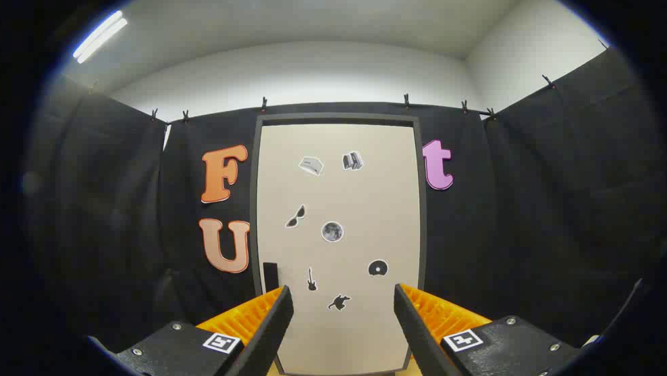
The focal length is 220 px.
is the spot at pixel 196,323 further away than 2000 millimeters from cam
No

is the small dark handle at 270,276 further away than 800 millimeters from cam
No

is the spot at pixel 462,114 further away than 2000 millimeters from cam
No

is the spot at pixel 387,290 further away than 530 millimeters from cam
No

is the shoe cabinet at 339,201 further away than 200 millimeters from cam
Yes

is the spot at pixel 349,189 further away than 800 millimeters from cam
No

